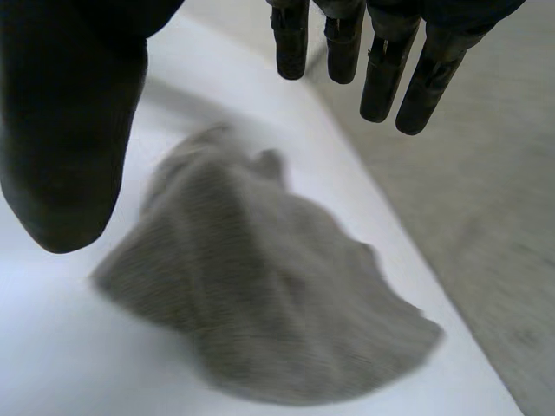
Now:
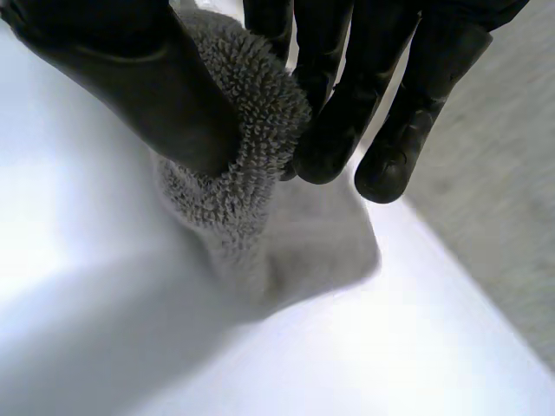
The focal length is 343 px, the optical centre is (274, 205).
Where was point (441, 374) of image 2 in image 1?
out of view
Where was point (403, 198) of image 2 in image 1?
[473, 340]
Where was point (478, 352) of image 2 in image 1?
out of view
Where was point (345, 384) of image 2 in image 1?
out of view
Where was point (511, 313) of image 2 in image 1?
out of view
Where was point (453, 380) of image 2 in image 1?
out of view
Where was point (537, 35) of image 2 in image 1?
out of view
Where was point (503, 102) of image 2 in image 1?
out of view
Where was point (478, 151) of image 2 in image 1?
out of view
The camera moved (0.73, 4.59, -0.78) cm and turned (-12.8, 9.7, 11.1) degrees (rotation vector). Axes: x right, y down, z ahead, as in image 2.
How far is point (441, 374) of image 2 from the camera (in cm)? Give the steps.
In image 1: out of view, so can't triangulate
Depth by eye ≈ 40.8 cm
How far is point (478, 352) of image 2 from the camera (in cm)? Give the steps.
In image 1: out of view, so can't triangulate
Depth by eye ≈ 48.8 cm
